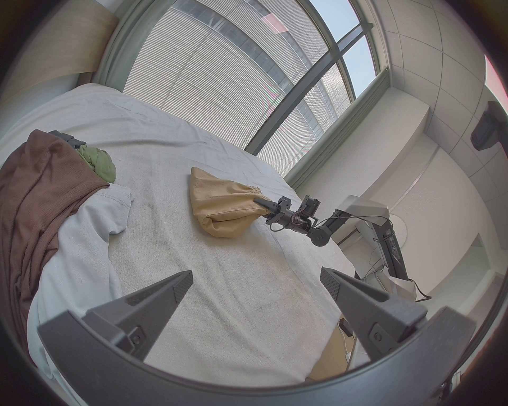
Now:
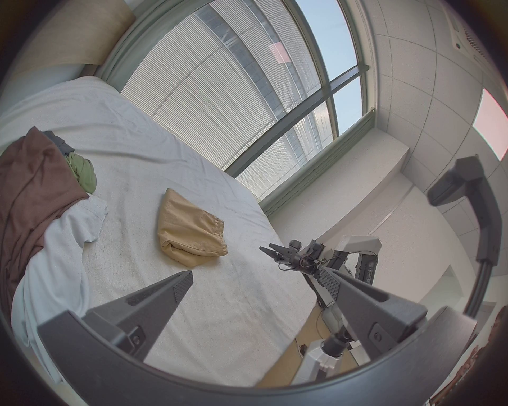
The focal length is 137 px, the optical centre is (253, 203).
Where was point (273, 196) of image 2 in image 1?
[295, 171]
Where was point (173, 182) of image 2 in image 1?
[198, 162]
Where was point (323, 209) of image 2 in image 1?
[350, 178]
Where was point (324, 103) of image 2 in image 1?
[334, 66]
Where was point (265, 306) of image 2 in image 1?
[312, 280]
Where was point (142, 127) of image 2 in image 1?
[153, 117]
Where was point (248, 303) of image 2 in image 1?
[297, 278]
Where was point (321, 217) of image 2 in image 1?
[349, 186]
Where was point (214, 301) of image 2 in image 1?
[264, 279]
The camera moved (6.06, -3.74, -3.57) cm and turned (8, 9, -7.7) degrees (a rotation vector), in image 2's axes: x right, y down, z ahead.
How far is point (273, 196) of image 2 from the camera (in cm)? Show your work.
Same point in image 1: (295, 171)
Lens distortion: small
With the camera's turn undone = (295, 171) rotated by (-8, -9, 7.7) degrees = (274, 196)
Disparity in x = 274 - 273 = 1 px, too small to triangulate
Depth ≈ 197.6 cm
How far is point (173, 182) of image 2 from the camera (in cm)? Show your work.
Same point in image 1: (198, 162)
Lens distortion: too large to triangulate
Depth ≈ 54.9 cm
